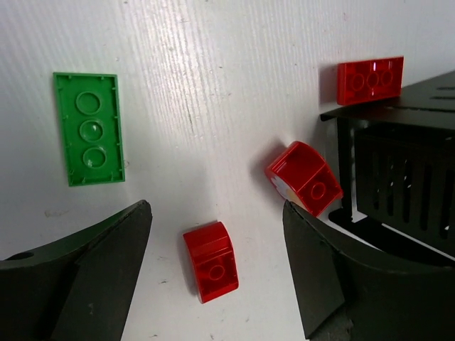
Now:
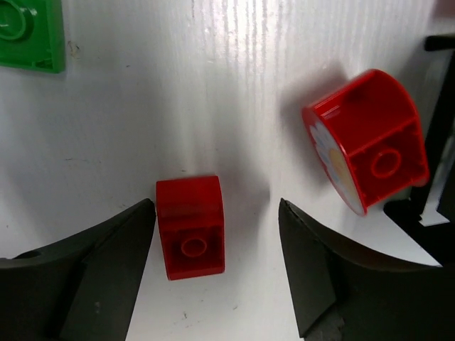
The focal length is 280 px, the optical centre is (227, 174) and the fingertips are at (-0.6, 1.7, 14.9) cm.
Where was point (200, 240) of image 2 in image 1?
[220, 266]
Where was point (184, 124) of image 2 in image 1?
[194, 193]
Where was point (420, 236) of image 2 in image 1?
[354, 230]
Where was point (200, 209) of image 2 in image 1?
[216, 244]
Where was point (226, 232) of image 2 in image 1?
[235, 256]
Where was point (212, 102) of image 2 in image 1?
[210, 176]
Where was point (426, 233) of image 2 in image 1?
[357, 226]
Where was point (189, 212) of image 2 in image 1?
[210, 248]
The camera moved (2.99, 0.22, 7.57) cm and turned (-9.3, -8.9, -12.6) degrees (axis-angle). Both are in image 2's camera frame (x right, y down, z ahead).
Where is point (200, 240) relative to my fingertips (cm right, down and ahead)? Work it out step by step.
Same point in image 1: (220, 266)
Lens distortion: small
Corrected for the turn = (220, 266) rotated by (9.3, 8.9, 12.6) degrees = (248, 219)
Disparity in x = 248 - 200 = 48 px
Pixels from centre = 248 - 227 = 21 px
Depth = (focal length · move right - pixels from centre · move ahead) / disparity = (280 · 2.99 - 21 · 7.57) / 48 = (837.2 - 158.97) / 48 = 678.23 / 48 = 14.1 cm
Right of the camera = (x - centre x) · depth / focal length = (200 - 227) · 14.1 / 280 = -1.4 cm
Down from the camera = (y - centre y) · depth / focal length = (240 - 174) · 14.1 / 280 = 3.3 cm
Offset = (right, down, depth) - fingertips = (-1.4, 3.3, 14.1) - (-0.6, 1.7, 14.9) = (-0.8, 1.6, -0.8) cm
Would closing now pinch that exact spot? yes
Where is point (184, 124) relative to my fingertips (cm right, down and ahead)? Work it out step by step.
Same point in image 1: (194, 193)
Lens distortion: small
Corrected for the turn = (194, 193) rotated by (9.3, 8.9, 12.6) degrees = (239, 145)
Disparity in x = 239 - 184 = 55 px
Pixels from centre = 239 - 227 = 12 px
Depth = (focal length · move right - pixels from centre · move ahead) / disparity = (280 · 2.99 - 12 · 7.57) / 55 = (837.2 - 90.84) / 55 = 746.36 / 55 = 13.6 cm
Right of the camera = (x - centre x) · depth / focal length = (184 - 227) · 13.6 / 280 = -2.1 cm
Down from the camera = (y - centre y) · depth / focal length = (124 - 174) · 13.6 / 280 = -2.4 cm
Offset = (right, down, depth) - fingertips = (-2.1, -2.4, 13.6) - (-0.6, 1.7, 14.9) = (-1.5, -4.1, -1.3) cm
Would closing now pinch that exact spot? no
